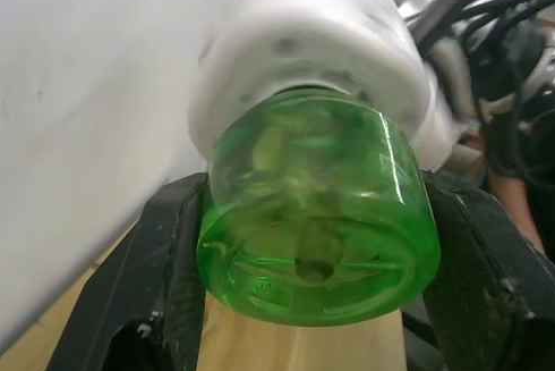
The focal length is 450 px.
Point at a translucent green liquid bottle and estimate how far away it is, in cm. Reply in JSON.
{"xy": [319, 233], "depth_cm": 7.1}
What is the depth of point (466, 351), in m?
0.07
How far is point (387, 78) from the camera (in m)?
0.10
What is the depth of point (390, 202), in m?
0.07
